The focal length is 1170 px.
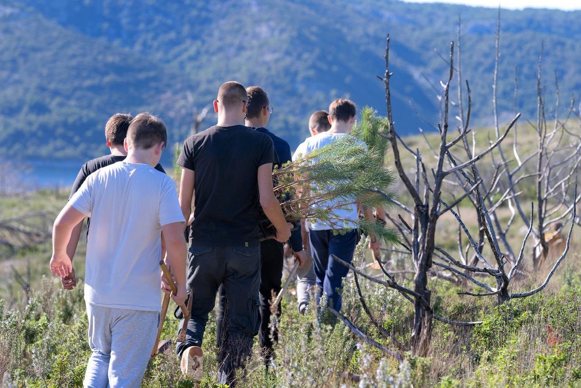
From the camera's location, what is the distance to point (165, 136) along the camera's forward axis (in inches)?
267

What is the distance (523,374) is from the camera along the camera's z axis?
647 cm

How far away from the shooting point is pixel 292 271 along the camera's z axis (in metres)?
8.98

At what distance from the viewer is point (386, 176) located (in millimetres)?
7785

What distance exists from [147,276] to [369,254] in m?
32.6

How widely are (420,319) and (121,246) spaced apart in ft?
5.91

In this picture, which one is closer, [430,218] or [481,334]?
[430,218]

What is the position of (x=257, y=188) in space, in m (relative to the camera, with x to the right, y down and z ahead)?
(-0.22, -0.03, 7.80)

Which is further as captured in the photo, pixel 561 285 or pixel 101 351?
pixel 561 285

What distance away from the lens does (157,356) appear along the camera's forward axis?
7.91 m

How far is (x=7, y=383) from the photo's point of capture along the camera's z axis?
19.2 feet

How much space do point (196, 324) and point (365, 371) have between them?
1.74m

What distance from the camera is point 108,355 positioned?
6.30m

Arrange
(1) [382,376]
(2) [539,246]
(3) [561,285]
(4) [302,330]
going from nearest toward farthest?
(1) [382,376] → (4) [302,330] → (3) [561,285] → (2) [539,246]

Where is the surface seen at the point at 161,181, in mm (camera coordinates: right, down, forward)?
(-686, -64, 6242)

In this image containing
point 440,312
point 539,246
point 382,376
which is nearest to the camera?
point 382,376

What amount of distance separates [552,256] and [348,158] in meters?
7.90

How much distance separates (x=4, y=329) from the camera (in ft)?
27.3

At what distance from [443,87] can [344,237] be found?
2490mm

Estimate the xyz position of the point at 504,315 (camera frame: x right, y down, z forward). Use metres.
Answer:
(1.45, 0.82, 7.94)

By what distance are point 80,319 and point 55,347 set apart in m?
1.81

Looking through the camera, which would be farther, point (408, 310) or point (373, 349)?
point (408, 310)

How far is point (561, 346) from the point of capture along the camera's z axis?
688 cm
